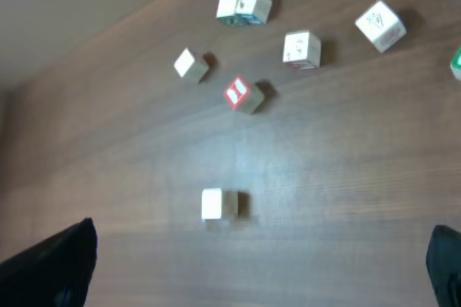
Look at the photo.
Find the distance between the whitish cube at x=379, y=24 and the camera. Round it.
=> 31 centimeters
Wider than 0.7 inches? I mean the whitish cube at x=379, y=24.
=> Yes
